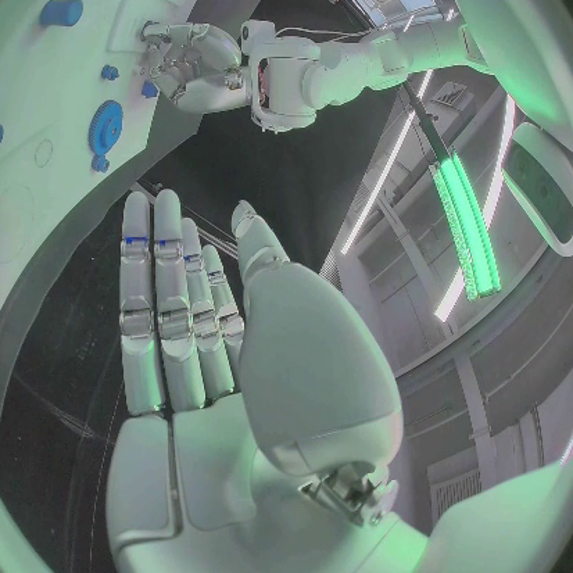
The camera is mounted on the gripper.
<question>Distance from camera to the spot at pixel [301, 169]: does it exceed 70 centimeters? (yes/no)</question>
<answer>yes</answer>
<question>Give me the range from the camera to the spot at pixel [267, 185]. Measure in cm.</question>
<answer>113.8</answer>
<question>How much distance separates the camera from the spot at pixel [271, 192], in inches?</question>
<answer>45.9</answer>
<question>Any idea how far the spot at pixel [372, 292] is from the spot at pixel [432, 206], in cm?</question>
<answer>145.6</answer>
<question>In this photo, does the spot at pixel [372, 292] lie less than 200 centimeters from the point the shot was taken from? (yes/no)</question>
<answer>no</answer>
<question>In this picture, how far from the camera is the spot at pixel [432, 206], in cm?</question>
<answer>226.8</answer>
